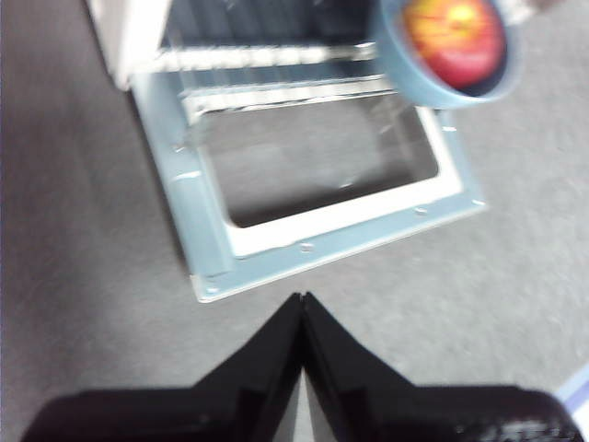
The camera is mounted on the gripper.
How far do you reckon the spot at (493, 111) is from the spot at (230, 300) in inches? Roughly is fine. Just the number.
16
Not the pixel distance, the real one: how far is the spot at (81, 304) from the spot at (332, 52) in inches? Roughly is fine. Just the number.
11
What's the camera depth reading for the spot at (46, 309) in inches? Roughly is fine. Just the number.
11
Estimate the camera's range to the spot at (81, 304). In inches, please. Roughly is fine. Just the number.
11
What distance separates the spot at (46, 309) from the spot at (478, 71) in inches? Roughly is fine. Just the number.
14
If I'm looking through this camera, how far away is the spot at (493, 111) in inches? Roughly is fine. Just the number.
20
